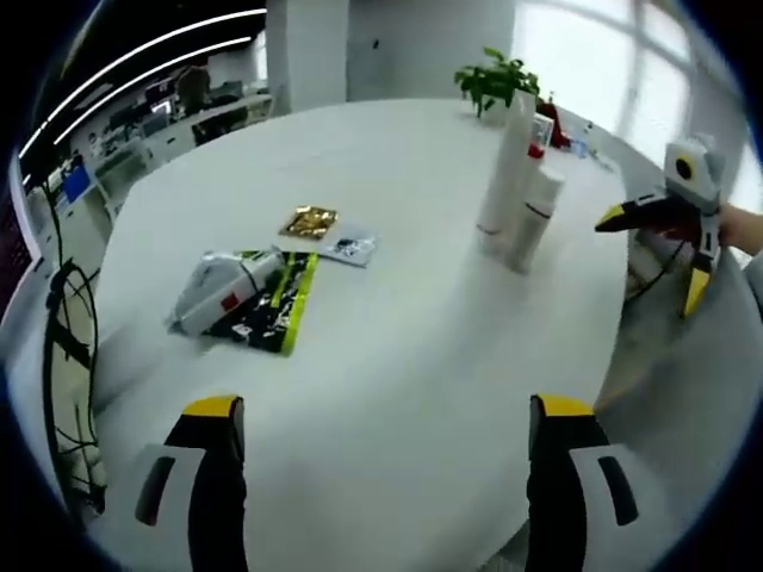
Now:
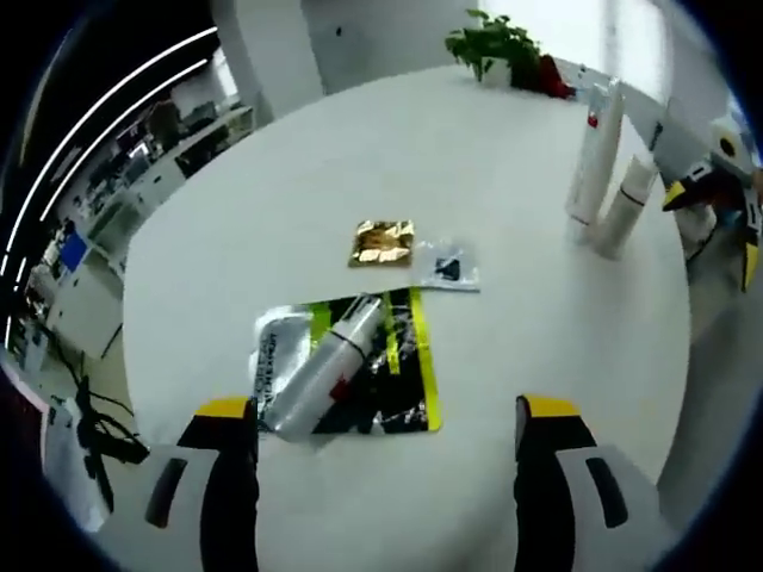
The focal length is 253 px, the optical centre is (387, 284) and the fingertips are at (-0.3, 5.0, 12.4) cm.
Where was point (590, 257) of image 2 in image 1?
[494, 267]
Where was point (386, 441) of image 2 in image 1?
[251, 353]
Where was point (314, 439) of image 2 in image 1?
[203, 337]
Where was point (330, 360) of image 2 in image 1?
[232, 282]
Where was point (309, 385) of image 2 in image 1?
[212, 295]
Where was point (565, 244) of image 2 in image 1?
[470, 253]
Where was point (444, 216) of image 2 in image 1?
[375, 215]
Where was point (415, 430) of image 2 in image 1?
[273, 351]
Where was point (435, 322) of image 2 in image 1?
[320, 281]
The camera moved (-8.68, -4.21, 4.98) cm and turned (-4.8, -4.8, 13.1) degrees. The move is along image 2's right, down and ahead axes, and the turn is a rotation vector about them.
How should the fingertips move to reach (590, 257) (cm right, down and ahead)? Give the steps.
Same point in image 1: (494, 267)
Lens distortion: too large to triangulate
Depth ≈ 20.7 cm
Right of the camera ≈ 22.0 cm
Down from the camera ≈ -2.9 cm
Offset = (right, down, depth) − fingertips = (22.0, -2.9, 20.7) − (-0.3, 5.0, 12.4) = (22.3, -7.9, 8.3) cm
Between the fingers? no
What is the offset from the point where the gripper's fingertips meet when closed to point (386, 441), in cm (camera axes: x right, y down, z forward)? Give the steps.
Same point in image 1: (251, 353)
Lens distortion: too large to triangulate
Depth ≈ 15.2 cm
Right of the camera ≈ 0.0 cm
Down from the camera ≈ 10.9 cm
Offset = (right, down, depth) − fingertips = (0.0, 10.9, 15.2) − (-0.3, 5.0, 12.4) = (0.3, 5.9, 2.8) cm
Between the fingers? no
